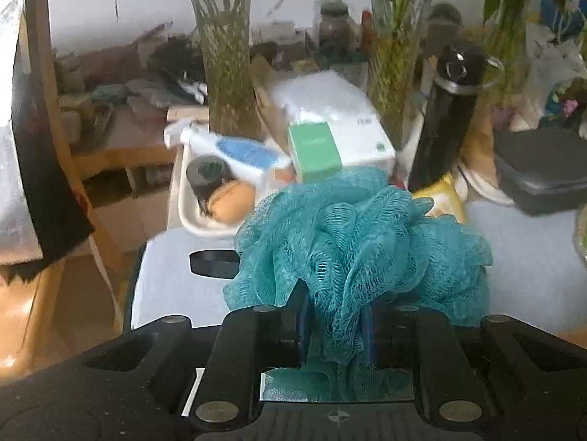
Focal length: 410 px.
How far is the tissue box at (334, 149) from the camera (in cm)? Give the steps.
Physical size ≈ 13.6 cm
Edges: (290, 153), (391, 145)
Apparent size = √((391 - 290)² + (153 - 145)²) = 101 px
Distance from the camera = focal length × physical size / apparent size = 410 × 13.6 / 101 = 55.2 cm
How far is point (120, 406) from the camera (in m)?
0.056
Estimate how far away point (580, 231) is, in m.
0.558
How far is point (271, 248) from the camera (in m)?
0.147
